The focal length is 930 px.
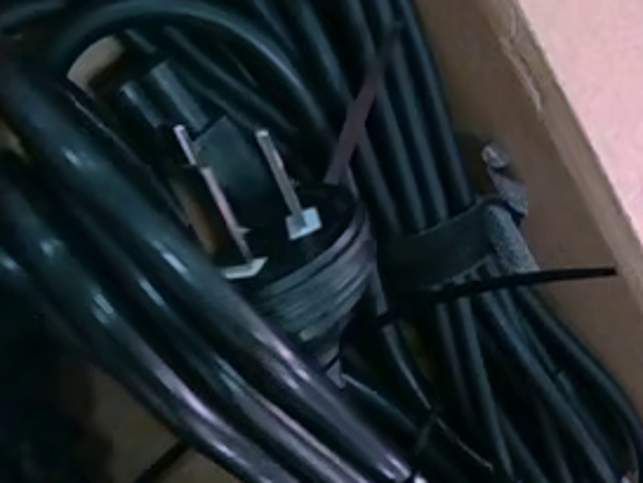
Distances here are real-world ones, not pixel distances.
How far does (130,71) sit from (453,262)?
0.071m

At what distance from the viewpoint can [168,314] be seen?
144mm

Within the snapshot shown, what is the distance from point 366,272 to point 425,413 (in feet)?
0.141

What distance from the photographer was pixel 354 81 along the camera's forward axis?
0.174 meters

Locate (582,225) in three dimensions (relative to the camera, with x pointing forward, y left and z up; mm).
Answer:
(181, -52, 3)

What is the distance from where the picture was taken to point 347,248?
171mm

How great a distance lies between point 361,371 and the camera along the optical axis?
0.660 feet

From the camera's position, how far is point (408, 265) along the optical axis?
18.8cm

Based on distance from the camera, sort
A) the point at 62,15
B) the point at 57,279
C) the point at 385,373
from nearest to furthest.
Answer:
the point at 57,279 → the point at 62,15 → the point at 385,373

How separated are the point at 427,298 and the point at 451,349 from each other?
0.042 ft

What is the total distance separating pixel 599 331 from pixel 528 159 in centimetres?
4.6

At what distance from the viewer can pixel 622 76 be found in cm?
18.0

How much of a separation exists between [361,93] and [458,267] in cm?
4.1

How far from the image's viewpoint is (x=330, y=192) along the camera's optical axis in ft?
0.581

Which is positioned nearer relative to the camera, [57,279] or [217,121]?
[57,279]

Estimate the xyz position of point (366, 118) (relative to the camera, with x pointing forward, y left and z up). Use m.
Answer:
(0.176, -0.009, 0.023)

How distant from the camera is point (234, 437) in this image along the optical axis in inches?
5.80

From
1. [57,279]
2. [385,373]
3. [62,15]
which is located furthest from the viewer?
[385,373]

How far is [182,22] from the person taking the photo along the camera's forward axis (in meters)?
0.168

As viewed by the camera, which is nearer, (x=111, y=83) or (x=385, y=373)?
(x=111, y=83)

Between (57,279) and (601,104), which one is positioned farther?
(601,104)

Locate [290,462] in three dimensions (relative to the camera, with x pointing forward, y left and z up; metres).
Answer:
(0.150, 0.004, -0.035)

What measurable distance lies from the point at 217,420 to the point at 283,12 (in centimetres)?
7.3
